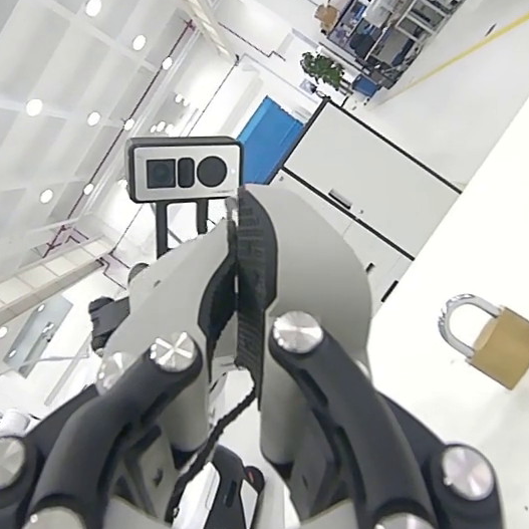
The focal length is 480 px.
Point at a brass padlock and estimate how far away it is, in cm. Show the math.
Position in the image: (508, 344)
Edge pixels: (469, 363), (504, 308)
Span in pixels = √((504 - 469)² + (363 - 308)²) = 65 px
Real span ≈ 4.1 cm
Distance from the camera = focal length × real span / span in pixels = 480 × 4.1 / 65 = 30.3 cm
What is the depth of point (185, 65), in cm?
626.9
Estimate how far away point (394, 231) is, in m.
2.219
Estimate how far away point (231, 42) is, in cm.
606.3
